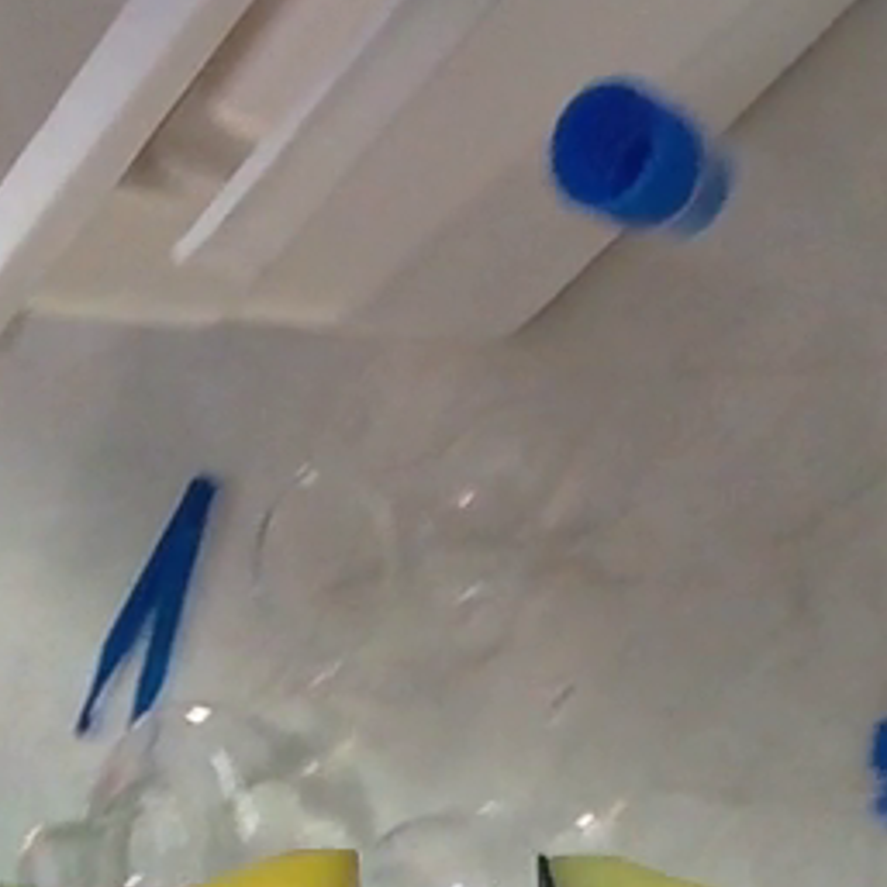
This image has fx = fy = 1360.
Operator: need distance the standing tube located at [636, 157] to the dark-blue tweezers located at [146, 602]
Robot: 33.8 centimeters.
